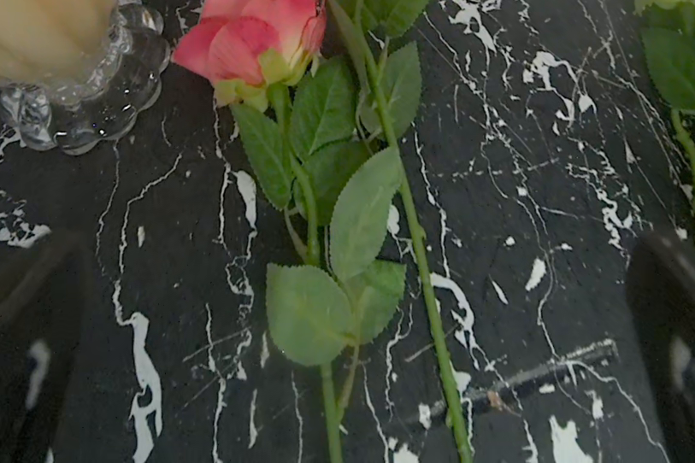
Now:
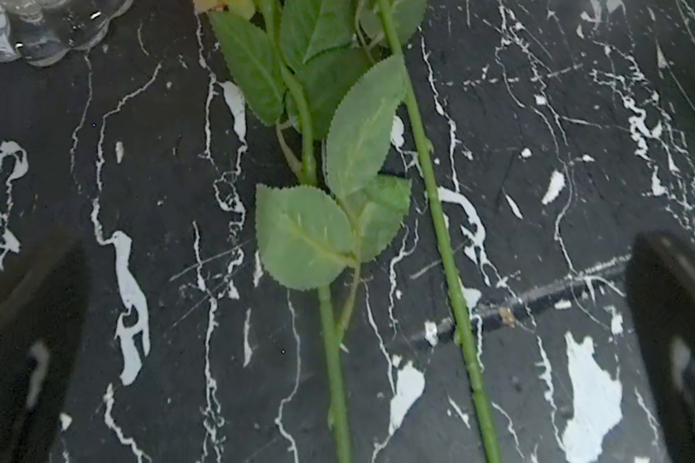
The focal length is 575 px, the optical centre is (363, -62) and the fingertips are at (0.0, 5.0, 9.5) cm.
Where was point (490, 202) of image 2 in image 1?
[478, 288]
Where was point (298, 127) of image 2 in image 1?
[304, 213]
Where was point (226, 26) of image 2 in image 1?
[245, 117]
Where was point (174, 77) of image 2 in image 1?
[193, 166]
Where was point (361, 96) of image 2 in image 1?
[360, 184]
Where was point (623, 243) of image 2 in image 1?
[600, 328]
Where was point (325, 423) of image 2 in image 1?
out of view
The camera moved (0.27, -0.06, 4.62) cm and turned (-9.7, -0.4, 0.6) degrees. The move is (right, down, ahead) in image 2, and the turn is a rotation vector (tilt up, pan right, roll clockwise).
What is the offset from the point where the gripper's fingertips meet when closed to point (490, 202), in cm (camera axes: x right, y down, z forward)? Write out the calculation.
In image 1: (478, 288)
Lens distortion: small, but non-square pixels can throw off triangulation
Depth by eye ~ 25.6 cm
Right of the camera ~ 5.7 cm
Down from the camera ~ 11.1 cm
From the fingertips = (right, down, depth) - fingertips = (5.7, 11.1, 25.6) - (0.0, 5.0, 9.5) = (5.7, 6.1, 16.1) cm
Between the fingers? no
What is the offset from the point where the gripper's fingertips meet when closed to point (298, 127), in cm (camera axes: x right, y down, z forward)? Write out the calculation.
In image 1: (304, 213)
Lens distortion: small, but non-square pixels can throw off triangulation
Depth by eye ~ 25.9 cm
Right of the camera ~ -2.9 cm
Down from the camera ~ 8.0 cm
From the fingertips = (right, down, depth) - fingertips = (-2.9, 8.0, 25.9) - (0.0, 5.0, 9.5) = (-2.9, 3.0, 16.4) cm
Between the fingers? no
